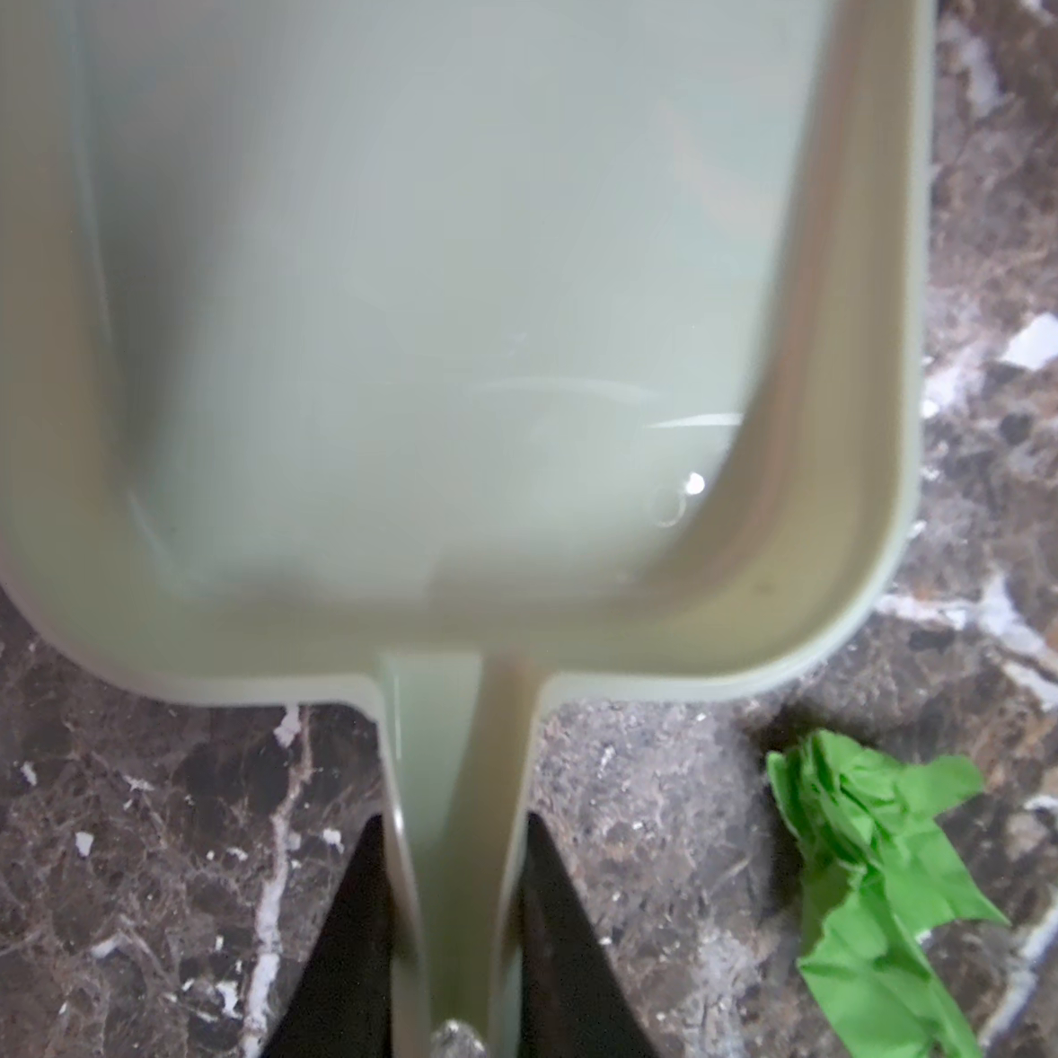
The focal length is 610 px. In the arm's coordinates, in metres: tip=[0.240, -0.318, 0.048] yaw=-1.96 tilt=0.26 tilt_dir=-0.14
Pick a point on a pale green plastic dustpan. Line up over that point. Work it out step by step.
Pale green plastic dustpan: pixel (433, 307)
Where the gripper would land: (450, 851)
Error right in the picture ≈ -0.004 m
Error up in the picture ≈ 0.078 m
Picture right, in the arm's axes = (cos(yaw), sin(yaw)) = (cos(-1.96), sin(-1.96)) = (-0.379, -0.925)
Picture up, in the arm's axes = (-sin(yaw), cos(yaw)) = (0.925, -0.379)
Move = error right · picture right + error up · picture up = -0.004 · (-0.379, -0.925) + 0.078 · (0.925, -0.379) = (0.074, -0.026) m
New position = tip + move = (0.240, -0.318) + (0.074, -0.026) = (0.314, -0.344) m
Distance to move = √(0.074² + (-0.026)²) = 0.078 m
Lined up before moving (within 0.02 m)? 0.078 ≥ 0.02, so no
